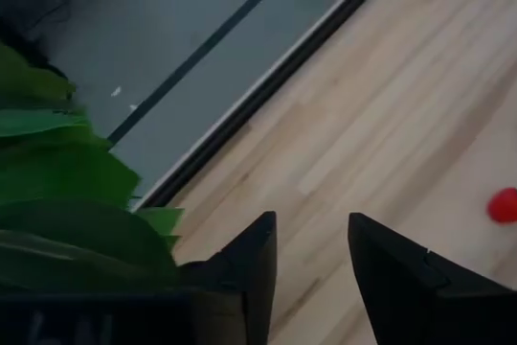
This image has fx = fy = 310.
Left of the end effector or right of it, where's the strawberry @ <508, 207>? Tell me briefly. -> My answer: right.
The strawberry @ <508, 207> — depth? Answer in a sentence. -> The strawberry @ <508, 207> sits about 35.9 cm away.
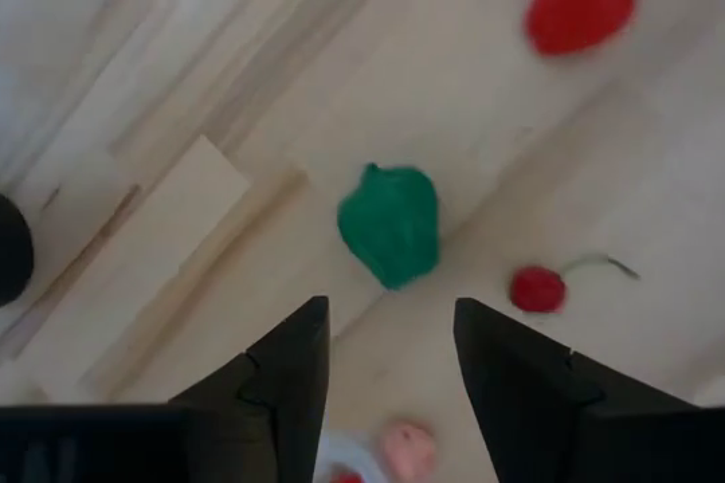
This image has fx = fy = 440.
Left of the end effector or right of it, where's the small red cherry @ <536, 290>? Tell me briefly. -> My answer: right.
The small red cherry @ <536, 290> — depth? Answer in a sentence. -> The small red cherry @ <536, 290> sits about 20.8 cm away.
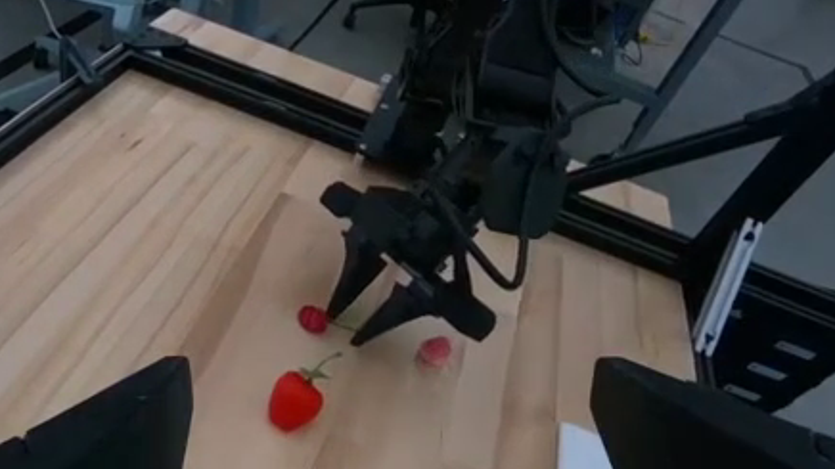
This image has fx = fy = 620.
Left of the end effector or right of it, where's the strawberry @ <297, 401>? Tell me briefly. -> My answer: left.
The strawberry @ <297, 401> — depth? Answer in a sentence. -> The strawberry @ <297, 401> sits about 47.3 cm away.
